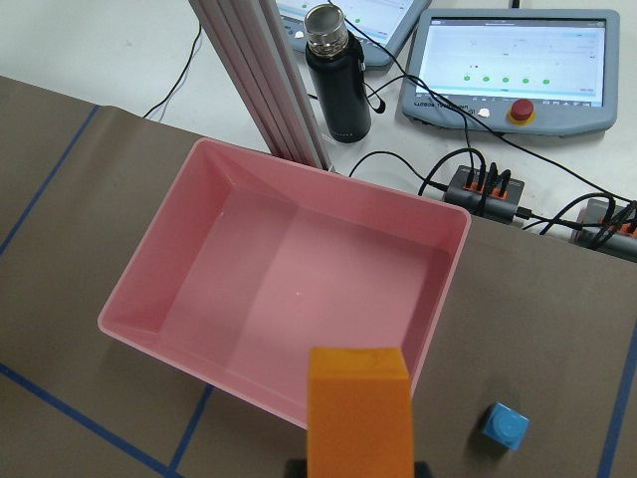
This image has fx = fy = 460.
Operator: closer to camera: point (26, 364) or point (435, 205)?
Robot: point (435, 205)
